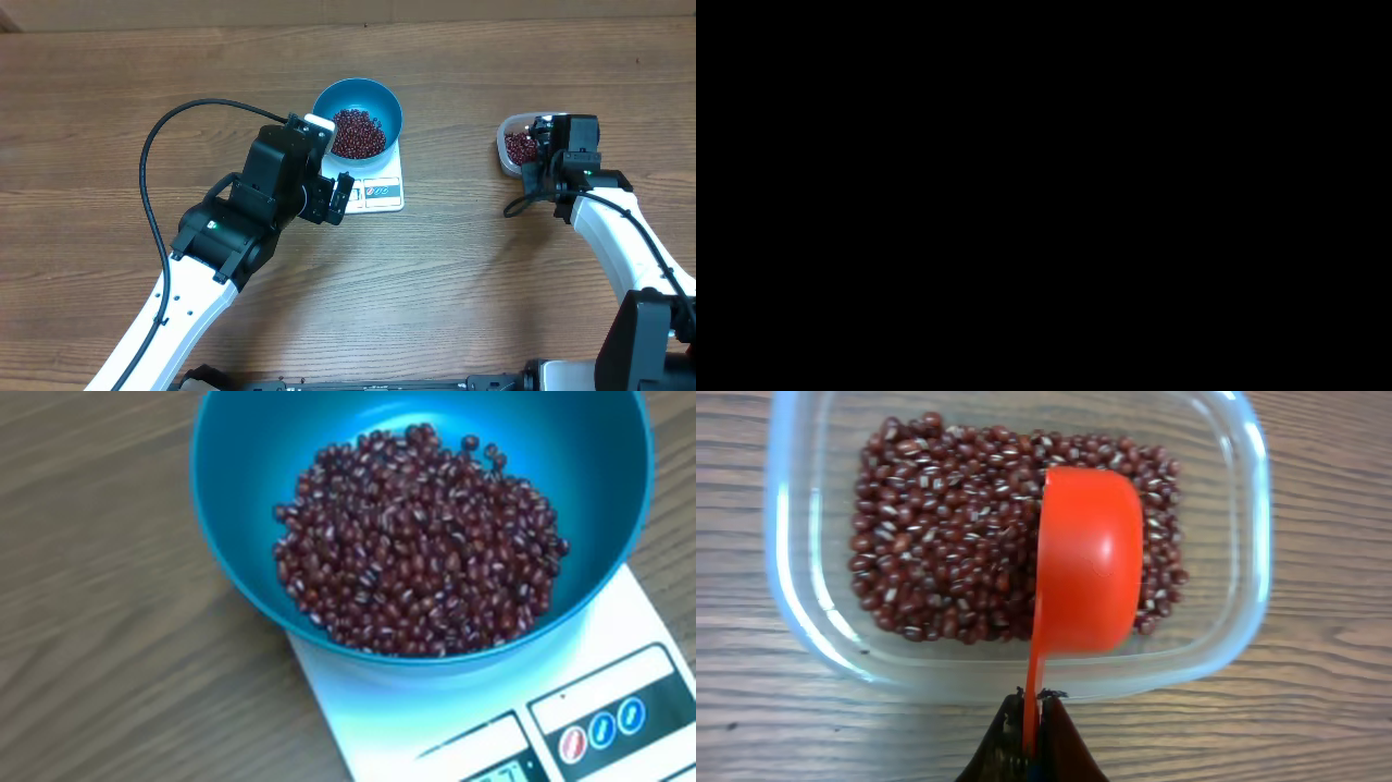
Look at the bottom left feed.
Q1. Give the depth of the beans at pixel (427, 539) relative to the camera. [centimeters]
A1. 31.3 centimeters

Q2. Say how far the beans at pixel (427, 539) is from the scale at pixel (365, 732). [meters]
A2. 0.086 meters

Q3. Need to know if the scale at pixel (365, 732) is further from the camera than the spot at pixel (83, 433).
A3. no

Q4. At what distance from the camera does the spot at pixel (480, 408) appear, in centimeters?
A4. 34.7 centimeters

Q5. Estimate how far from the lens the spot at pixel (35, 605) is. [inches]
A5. 15.1 inches

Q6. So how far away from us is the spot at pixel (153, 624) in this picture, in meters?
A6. 0.373 meters

